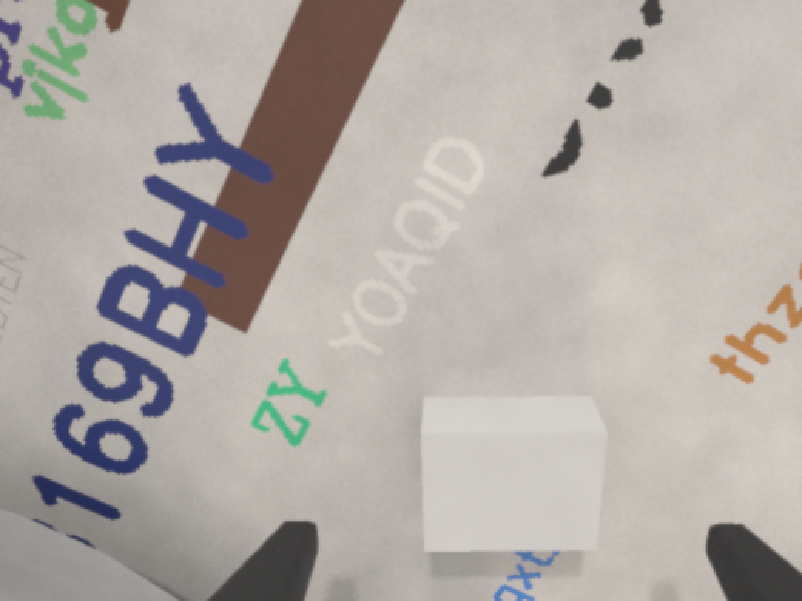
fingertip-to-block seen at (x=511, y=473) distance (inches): 0.7
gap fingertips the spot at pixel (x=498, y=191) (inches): 3.0
